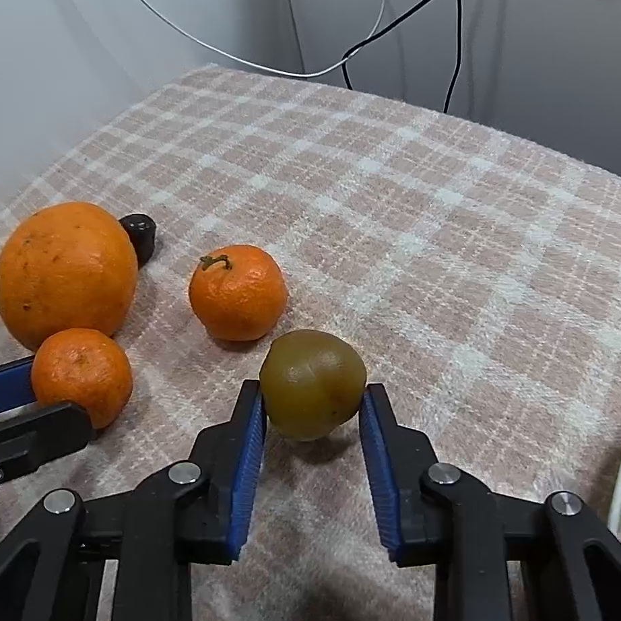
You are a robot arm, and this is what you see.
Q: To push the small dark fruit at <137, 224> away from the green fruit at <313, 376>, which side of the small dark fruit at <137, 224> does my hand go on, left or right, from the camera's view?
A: Right.
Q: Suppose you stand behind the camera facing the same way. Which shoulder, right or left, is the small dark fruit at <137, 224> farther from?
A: Right.
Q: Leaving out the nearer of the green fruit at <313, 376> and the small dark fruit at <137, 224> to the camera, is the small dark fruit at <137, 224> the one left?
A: Yes.
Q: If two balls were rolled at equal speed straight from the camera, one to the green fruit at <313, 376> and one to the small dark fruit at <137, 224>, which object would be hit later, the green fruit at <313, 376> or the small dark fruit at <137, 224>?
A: The small dark fruit.
